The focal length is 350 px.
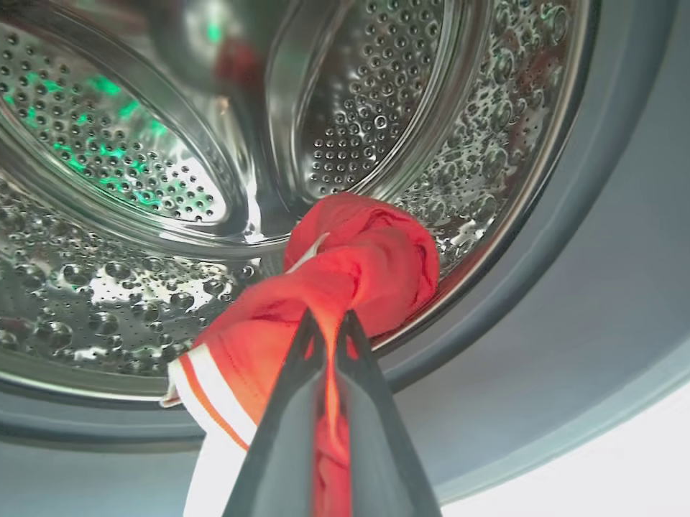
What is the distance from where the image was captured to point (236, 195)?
0.407 meters

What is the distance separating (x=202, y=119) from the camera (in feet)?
1.183

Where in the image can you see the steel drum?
(102, 144)

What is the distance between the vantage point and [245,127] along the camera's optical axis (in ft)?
1.223

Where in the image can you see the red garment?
[361,265]

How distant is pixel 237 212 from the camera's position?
413 mm

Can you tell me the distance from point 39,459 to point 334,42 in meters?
0.390

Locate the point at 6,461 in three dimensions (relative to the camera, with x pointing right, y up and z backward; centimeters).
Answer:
(-15.6, -9.3, -14.1)

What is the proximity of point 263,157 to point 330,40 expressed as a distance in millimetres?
135

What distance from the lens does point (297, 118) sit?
385mm

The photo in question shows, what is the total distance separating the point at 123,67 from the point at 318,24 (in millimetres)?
188

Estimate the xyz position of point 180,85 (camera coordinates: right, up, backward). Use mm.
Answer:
(-160, 170, -338)

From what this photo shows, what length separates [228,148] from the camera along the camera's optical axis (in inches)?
15.05

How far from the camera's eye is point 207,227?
406 mm

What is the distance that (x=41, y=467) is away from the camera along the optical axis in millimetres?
148

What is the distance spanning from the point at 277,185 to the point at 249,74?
12.0cm
